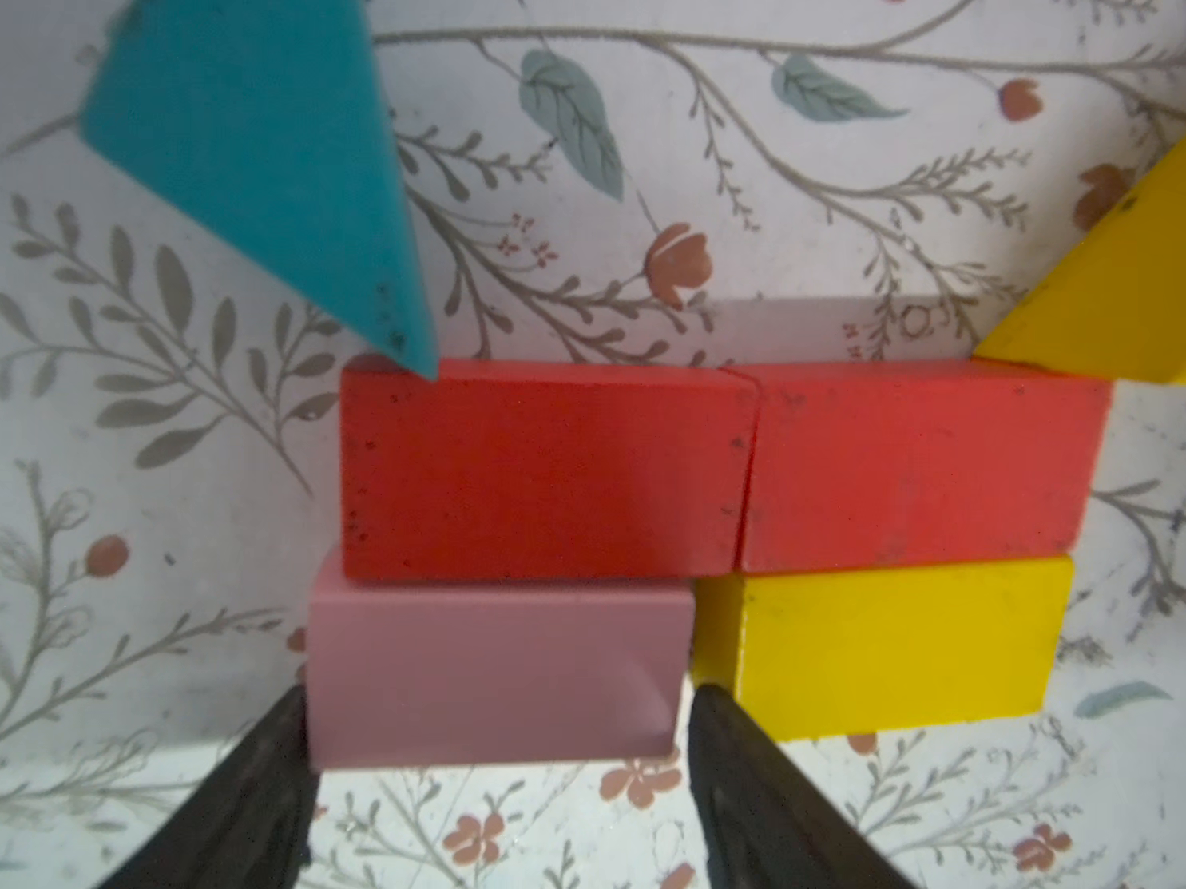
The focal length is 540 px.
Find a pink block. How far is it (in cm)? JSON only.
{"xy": [495, 672], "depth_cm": 8.2}
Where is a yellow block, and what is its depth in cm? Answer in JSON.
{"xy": [886, 648], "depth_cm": 9.4}
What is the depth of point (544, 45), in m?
0.081
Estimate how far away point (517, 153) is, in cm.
8.3
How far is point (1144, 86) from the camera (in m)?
0.093
